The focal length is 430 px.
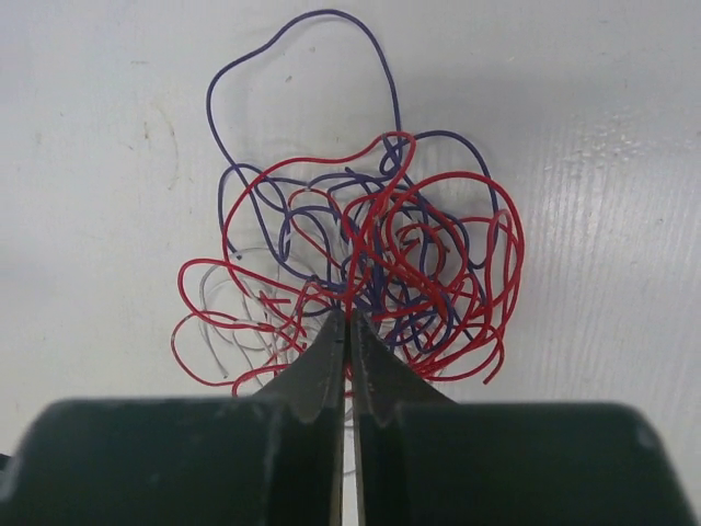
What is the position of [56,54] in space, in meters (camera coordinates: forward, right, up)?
(0.231, -0.161, 0.117)

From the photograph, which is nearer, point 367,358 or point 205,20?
point 367,358

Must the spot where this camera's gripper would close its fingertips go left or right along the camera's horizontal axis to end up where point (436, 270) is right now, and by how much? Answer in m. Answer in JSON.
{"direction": "right", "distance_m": 0.039}

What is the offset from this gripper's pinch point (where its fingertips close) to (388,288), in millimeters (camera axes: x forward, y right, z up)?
(45, 18, 9)

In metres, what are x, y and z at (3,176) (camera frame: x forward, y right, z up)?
(0.260, -0.214, 0.056)

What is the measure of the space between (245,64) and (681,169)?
18.9 cm

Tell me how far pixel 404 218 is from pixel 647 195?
3.75 inches

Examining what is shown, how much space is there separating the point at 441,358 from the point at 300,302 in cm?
7.5

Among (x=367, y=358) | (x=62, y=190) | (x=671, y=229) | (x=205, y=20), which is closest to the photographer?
(x=367, y=358)

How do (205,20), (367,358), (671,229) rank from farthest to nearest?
(205,20)
(671,229)
(367,358)

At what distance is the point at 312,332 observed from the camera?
0.721ft

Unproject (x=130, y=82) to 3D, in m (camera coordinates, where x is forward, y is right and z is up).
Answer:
(0.221, -0.115, 0.097)

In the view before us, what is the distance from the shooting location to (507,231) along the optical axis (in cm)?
18.1

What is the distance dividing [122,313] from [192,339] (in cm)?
5.0

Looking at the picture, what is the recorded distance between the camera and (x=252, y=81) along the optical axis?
0.662 ft

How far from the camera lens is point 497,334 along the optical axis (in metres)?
0.19

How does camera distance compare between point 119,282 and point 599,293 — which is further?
point 119,282

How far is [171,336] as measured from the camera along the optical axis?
0.25 metres

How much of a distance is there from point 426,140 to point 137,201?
160 millimetres

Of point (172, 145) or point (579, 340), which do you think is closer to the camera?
point (579, 340)

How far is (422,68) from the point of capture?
0.18 meters

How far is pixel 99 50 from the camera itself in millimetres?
223

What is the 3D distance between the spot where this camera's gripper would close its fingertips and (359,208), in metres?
0.07

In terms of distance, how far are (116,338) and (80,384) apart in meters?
0.05

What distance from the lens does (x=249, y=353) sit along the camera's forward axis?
233 millimetres

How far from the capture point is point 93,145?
0.24 metres

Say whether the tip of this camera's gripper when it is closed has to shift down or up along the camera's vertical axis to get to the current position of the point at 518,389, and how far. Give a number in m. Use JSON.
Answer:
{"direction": "down", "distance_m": 0.037}
